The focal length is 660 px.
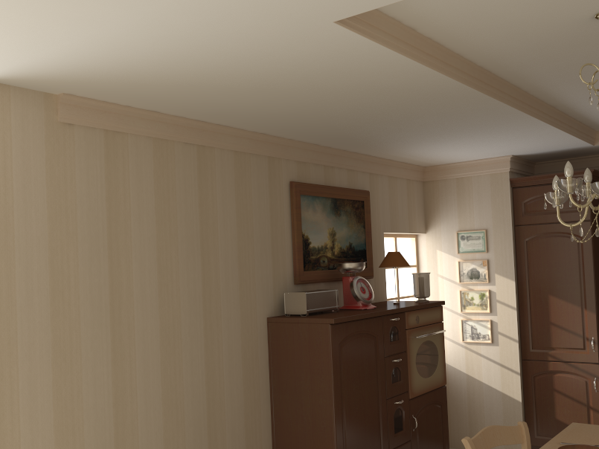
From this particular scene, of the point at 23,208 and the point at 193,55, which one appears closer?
the point at 193,55

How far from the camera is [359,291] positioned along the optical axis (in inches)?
174

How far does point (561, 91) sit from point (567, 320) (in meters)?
2.17

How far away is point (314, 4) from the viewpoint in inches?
84.2

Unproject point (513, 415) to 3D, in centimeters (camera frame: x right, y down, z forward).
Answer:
(178, 159, 545)

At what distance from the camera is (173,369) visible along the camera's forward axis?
11.4 feet

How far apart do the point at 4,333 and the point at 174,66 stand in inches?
52.1

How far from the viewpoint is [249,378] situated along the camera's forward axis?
3.95 m

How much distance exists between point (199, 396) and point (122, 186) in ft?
4.02

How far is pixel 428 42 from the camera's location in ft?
9.28

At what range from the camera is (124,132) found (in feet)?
11.0

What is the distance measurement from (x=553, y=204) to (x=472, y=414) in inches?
137

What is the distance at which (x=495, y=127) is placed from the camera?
14.0 ft

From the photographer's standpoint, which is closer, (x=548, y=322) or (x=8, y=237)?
(x=8, y=237)

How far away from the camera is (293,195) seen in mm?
4379

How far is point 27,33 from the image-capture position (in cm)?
227

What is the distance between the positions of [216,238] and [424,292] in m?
1.85

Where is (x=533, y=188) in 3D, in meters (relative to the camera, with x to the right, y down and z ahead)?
(1.92, -0.30, 5.44)

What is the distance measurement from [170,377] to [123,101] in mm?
1434

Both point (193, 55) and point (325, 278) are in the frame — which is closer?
point (193, 55)

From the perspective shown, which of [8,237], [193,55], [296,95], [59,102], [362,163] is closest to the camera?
[193,55]

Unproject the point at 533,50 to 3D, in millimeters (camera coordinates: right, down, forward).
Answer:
(1066, -795, 3042)

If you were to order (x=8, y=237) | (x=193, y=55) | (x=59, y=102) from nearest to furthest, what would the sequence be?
(x=193, y=55), (x=8, y=237), (x=59, y=102)
